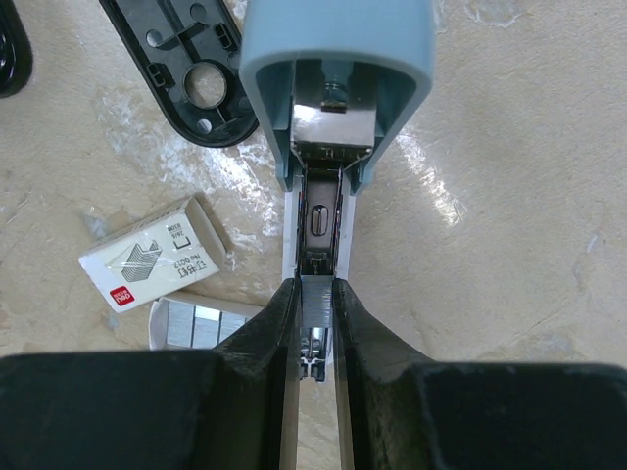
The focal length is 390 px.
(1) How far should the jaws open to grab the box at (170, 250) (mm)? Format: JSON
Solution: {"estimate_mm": 32}
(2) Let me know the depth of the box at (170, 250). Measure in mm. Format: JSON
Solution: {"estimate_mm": 160}
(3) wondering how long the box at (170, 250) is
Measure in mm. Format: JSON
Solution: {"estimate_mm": 56}
